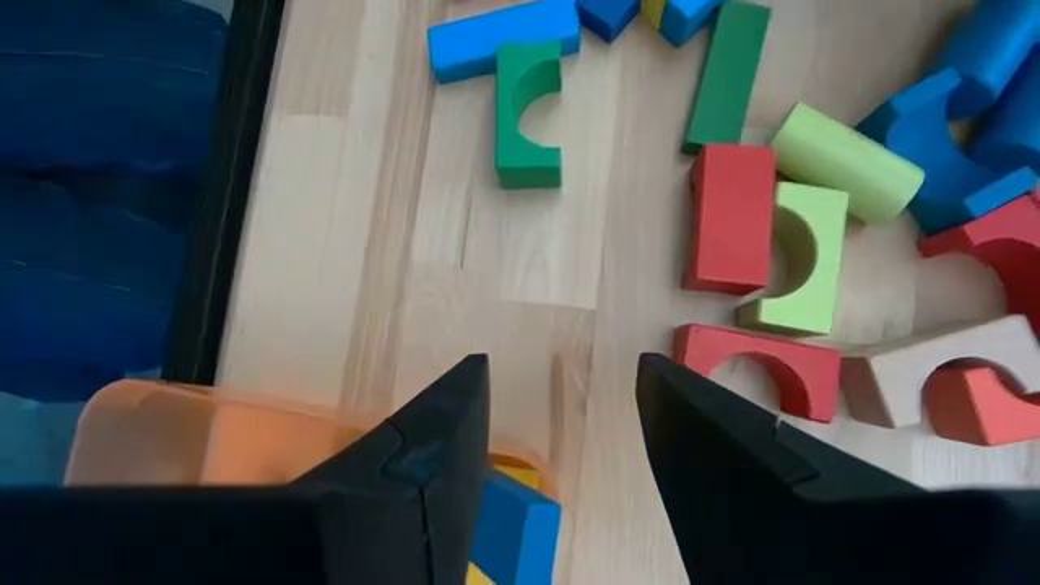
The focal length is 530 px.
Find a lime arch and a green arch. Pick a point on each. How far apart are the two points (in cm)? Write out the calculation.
Lime arch: at (800, 257), depth ≈ 22.6 cm
Green arch: at (509, 117), depth ≈ 23.9 cm
Difference in the image plane ≈ 14.1 cm
Depth difference = 23.9 - 22.6 = 1.3 cm
Straight-line distance = √(difference in the image plane² + depth difference²) = √(14.1² + 1.3²) = 14.2 cm
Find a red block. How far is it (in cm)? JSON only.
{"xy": [732, 220], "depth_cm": 21.9}
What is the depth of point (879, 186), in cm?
21.6
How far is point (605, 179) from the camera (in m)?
0.26
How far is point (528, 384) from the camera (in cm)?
24.8
